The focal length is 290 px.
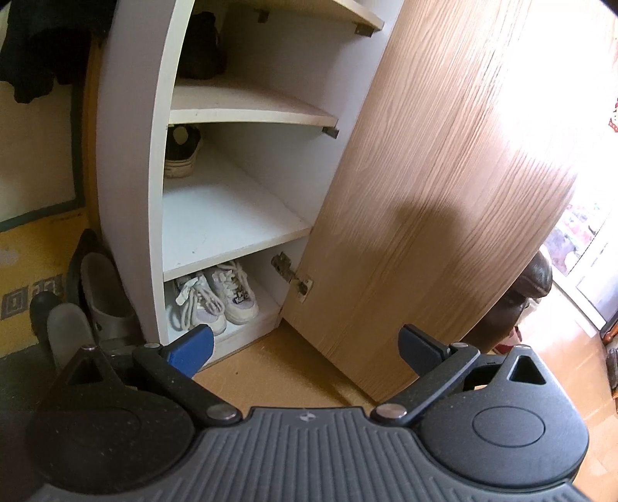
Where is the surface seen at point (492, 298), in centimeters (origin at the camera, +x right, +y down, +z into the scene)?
(24.2, 5.4, 31.8)

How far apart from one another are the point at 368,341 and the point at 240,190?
346 millimetres

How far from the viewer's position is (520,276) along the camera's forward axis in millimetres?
301

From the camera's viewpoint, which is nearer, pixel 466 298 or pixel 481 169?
pixel 481 169

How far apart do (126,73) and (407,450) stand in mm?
391

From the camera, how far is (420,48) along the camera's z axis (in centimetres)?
26.9

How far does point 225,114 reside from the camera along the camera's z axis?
10.39 inches

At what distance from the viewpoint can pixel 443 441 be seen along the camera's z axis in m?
0.045

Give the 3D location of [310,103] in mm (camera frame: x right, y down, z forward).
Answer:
(6, -239, 407)

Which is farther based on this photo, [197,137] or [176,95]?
[197,137]

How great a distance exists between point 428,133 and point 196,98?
27.7 cm

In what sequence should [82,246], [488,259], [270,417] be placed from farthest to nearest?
[82,246], [488,259], [270,417]

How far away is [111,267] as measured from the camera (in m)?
0.507

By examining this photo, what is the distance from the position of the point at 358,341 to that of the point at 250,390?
0.239 metres

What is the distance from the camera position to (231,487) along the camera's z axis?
3.6 cm

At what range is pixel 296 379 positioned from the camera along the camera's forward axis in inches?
22.90

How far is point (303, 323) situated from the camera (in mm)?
575
